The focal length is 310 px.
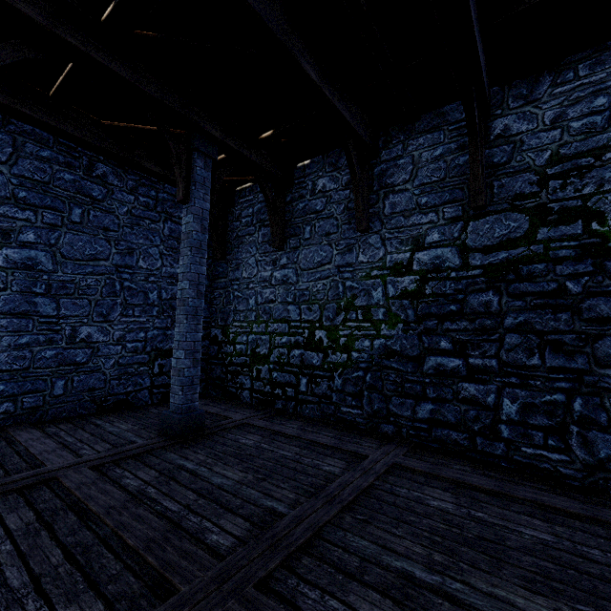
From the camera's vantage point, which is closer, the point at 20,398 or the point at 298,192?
the point at 20,398

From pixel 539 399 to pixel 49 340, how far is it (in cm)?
839

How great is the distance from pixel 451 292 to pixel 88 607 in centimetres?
550

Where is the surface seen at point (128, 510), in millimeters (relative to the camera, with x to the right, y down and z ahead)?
(-1725, 1995, 2977)

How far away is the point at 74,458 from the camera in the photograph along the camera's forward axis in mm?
4102

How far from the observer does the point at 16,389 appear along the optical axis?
5.59 m

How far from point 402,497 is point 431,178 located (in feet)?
16.8

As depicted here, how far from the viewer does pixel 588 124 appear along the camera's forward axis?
171 inches

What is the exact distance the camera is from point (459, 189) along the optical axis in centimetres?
528

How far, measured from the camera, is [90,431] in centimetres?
535

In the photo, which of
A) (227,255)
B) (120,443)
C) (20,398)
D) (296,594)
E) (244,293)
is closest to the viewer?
(296,594)

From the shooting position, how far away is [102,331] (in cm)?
675

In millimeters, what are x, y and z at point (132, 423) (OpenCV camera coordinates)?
(-3319, 2258, 5852)

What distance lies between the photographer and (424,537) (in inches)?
107

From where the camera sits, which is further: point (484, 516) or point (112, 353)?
point (112, 353)

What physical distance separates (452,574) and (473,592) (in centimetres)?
18

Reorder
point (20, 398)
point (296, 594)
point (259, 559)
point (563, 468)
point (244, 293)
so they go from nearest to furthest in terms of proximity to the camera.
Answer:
point (296, 594) → point (259, 559) → point (563, 468) → point (20, 398) → point (244, 293)

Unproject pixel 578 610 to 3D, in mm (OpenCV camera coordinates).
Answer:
(1800, 2014, 2018)

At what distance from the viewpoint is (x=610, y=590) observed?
219 cm

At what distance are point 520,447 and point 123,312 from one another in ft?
26.0

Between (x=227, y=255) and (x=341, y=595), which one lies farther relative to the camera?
(x=227, y=255)

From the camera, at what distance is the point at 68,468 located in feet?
12.6

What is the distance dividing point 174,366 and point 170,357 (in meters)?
2.88
